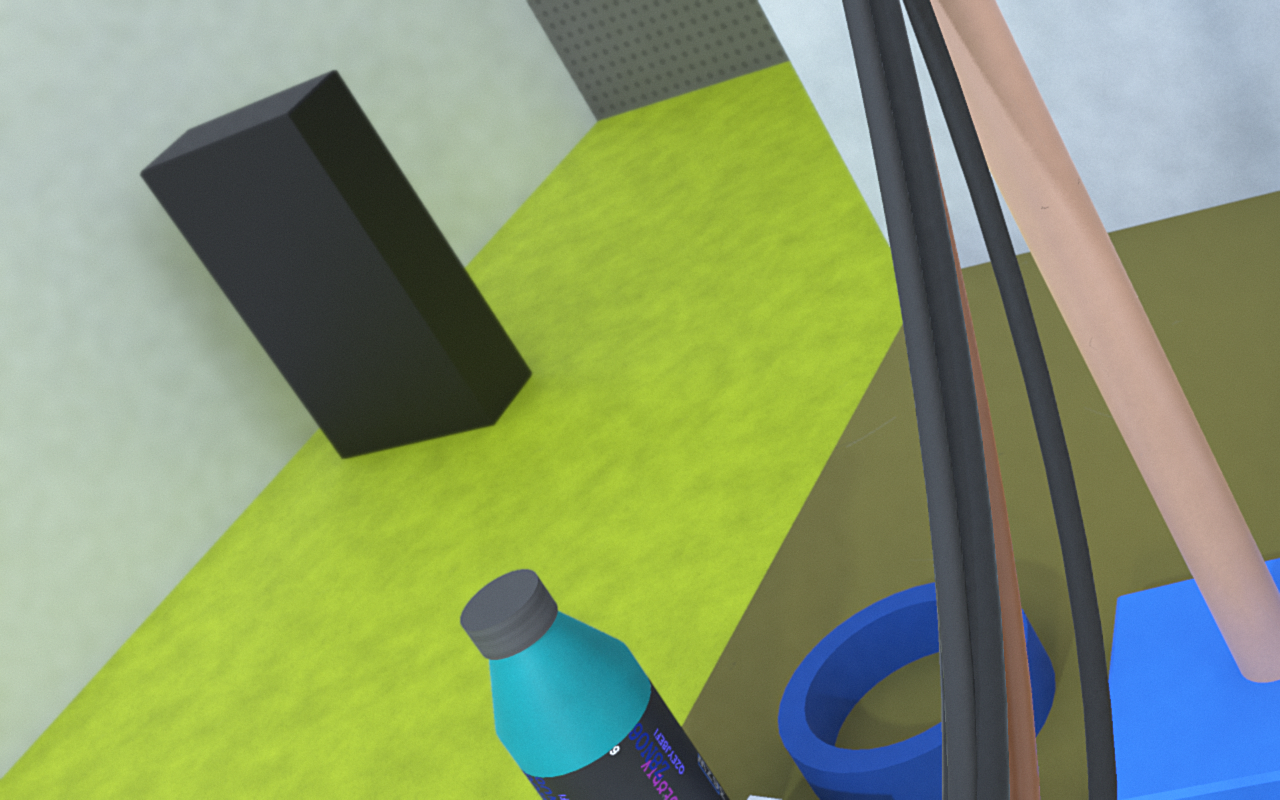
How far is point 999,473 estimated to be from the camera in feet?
1.406

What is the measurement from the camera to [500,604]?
0.629 m

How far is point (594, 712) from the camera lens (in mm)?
626

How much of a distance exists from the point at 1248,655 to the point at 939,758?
4.25 inches

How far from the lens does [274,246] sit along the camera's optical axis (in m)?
3.054

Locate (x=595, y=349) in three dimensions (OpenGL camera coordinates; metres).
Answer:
(-0.073, 0.083, -3.150)

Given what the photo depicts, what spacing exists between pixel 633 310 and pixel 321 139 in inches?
23.92

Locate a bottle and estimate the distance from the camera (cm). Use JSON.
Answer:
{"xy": [578, 703], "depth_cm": 62.6}

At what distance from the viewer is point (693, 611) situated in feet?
7.590

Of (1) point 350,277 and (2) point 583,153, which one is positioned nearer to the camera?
(1) point 350,277

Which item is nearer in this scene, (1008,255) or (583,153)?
(1008,255)

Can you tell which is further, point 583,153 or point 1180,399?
point 583,153

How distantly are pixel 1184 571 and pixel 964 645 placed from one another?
0.331 m

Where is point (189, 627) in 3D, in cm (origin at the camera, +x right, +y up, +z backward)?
(-71.7, -36.2, -306.3)

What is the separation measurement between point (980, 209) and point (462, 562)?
2.305 m

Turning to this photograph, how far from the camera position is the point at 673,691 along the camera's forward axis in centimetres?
219.2

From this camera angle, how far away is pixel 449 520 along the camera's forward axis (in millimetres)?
2890

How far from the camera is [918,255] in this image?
1.401 ft
